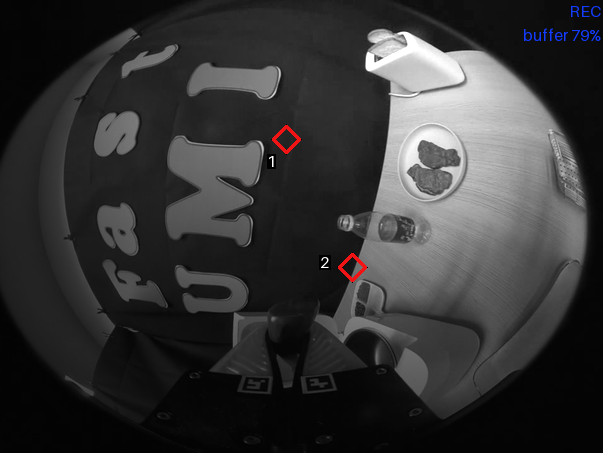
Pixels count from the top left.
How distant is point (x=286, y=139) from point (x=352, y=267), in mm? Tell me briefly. The vector from point (x=352, y=267) to point (x=286, y=139) has a length of 587 millimetres.
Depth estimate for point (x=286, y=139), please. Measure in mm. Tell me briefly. The estimated depth of point (x=286, y=139) from the camera is 547 millimetres.
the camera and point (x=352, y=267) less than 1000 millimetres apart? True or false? true
